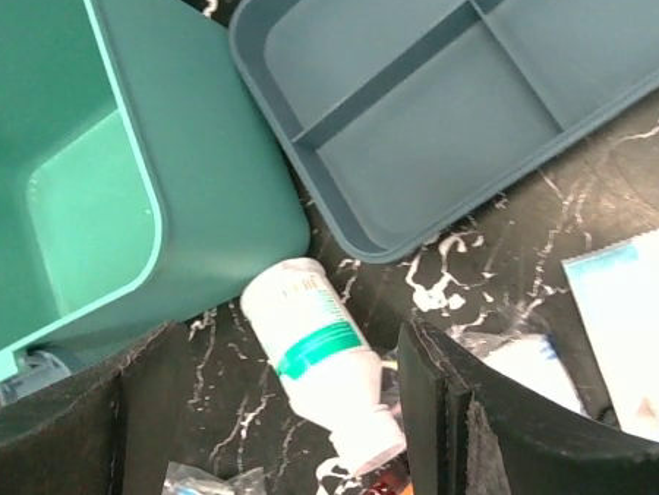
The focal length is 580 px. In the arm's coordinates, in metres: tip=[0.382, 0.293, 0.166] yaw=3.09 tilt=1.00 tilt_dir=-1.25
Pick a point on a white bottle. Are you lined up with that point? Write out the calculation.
White bottle: at (327, 366)
Going straight down, the gripper lands at: (445, 307)
Offset right in the image ≈ -0.038 m
Offset up in the image ≈ -0.025 m
Image right, in the arm's axes = (cos(yaw), sin(yaw)) = (cos(3.09), sin(3.09)) = (-0.999, 0.052)
Image up, in the arm's axes = (-sin(yaw), cos(yaw)) = (-0.052, -0.999)
Move = offset right × image right + offset up × image up = -0.038 × (-0.999, 0.052) + (-0.025) × (-0.052, -0.999) = (0.039, 0.023) m
Goal = tip + move = (0.382, 0.293) + (0.039, 0.023) = (0.421, 0.316) m
Distance to move = √(0.039² + 0.023²) = 0.045 m
Lined up (within 0.02 m)? 0.045 ≥ 0.02, so no
